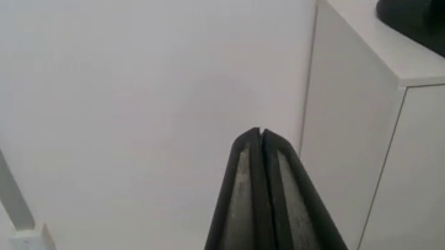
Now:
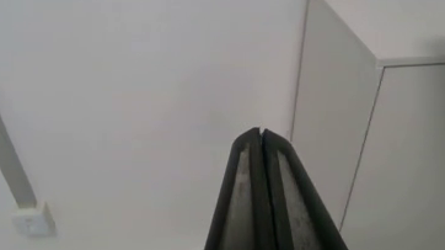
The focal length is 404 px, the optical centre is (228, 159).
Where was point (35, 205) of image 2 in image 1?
[33, 226]
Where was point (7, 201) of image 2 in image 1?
[4, 223]
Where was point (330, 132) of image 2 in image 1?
[343, 151]
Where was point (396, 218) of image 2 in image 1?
[416, 242]
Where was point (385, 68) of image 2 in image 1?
[408, 88]
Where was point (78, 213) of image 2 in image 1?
[78, 233]
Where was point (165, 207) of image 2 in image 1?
[168, 225]
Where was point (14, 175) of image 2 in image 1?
[9, 197]
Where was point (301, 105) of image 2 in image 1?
[311, 119]
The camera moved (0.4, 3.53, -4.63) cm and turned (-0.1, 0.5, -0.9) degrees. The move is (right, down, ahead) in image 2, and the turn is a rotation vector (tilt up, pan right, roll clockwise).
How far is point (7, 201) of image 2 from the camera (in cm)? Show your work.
In image 1: (4, 223)
Lens distortion: small
With the camera's turn undone = (4, 223) rotated by (0.1, -0.5, 0.9) degrees = (-2, 219)
Disparity in y = 219 - 201 = 18 px
Pixels from centre = 219 - 159 = 60 px
Depth = (focal length * move down - pixels from centre * move ahead) / disparity = (404 * 3.53 - 60 * (-4.63)) / 18 = (1426.12 - (-277.8)) / 18 = 1703.92 / 18 = 94.7 cm
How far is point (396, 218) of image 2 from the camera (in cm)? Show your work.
In image 1: (416, 242)
Lens distortion: small
With the camera's turn undone = (416, 242) rotated by (0.1, -0.5, 0.9) degrees = (410, 244)
Disparity in y = 244 - 218 = 26 px
Pixels from centre = 244 - 159 = 85 px
Depth = (focal length * move down - pixels from centre * move ahead) / disparity = (404 * 3.53 - 85 * (-4.63)) / 26 = (1426.12 - (-393.55)) / 26 = 1819.67 / 26 = 70.0 cm
